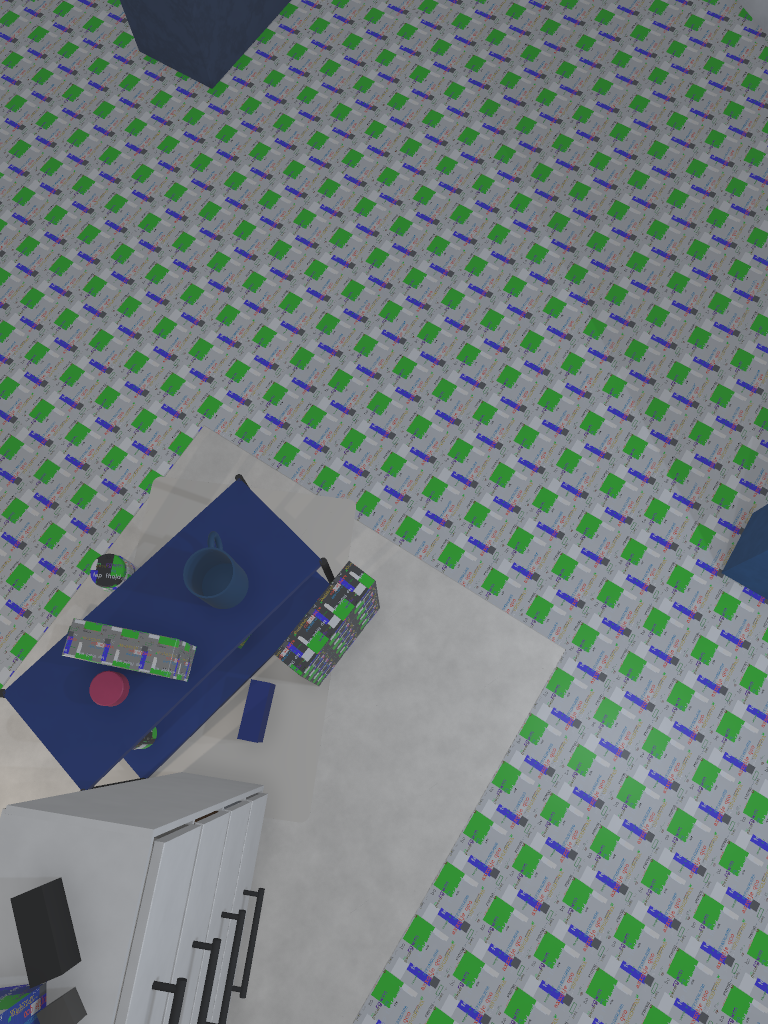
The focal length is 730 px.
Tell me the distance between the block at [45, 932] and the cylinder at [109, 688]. 0.46 m
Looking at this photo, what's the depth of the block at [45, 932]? 0.69 m
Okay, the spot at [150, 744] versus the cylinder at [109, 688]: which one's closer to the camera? the cylinder at [109, 688]
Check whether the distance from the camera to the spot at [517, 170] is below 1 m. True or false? false
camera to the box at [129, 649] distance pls 1.06 m
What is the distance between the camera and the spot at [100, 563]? 1.36 m
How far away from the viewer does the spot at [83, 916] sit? 0.73 m
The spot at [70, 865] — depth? 0.75 m
